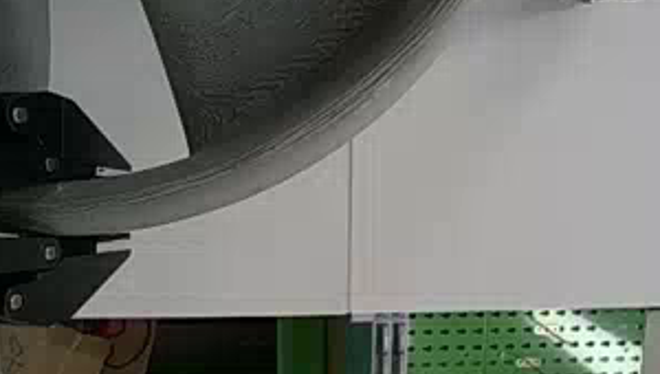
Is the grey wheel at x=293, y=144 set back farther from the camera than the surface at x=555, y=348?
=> nope
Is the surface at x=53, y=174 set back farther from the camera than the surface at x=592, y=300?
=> nope
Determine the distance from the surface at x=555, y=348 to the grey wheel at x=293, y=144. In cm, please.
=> 151.0 centimetres
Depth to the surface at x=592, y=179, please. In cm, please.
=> 42.9 centimetres
